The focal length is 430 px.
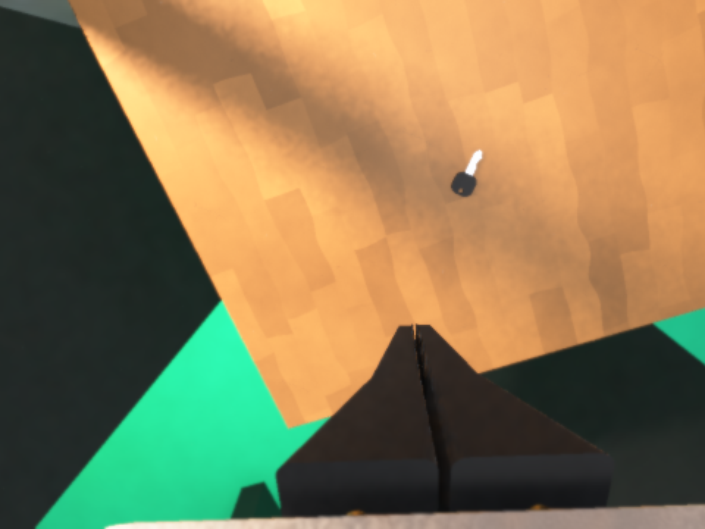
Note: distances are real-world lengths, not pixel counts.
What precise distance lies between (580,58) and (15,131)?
67.2cm

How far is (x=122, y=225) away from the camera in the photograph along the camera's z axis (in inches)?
29.06

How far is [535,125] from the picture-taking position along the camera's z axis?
32.1cm

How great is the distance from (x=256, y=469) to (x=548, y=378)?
1094 millimetres

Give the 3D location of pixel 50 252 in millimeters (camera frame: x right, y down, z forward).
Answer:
(-386, -16, 587)

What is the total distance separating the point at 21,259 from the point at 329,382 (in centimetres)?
41.1

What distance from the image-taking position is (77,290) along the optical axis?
23.89 inches

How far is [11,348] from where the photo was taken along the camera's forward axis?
19.54 inches

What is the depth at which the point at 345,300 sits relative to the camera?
38.1 cm

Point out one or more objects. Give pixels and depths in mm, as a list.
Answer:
- key [466,178]: 335 mm

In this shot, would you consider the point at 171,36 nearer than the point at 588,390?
Yes

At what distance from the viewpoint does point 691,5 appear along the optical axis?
0.941ft

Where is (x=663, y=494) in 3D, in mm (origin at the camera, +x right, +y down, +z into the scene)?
(415, 306, 543)

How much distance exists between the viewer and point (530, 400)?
78.5cm

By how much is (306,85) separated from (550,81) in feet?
0.59

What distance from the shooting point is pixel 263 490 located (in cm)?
149.0
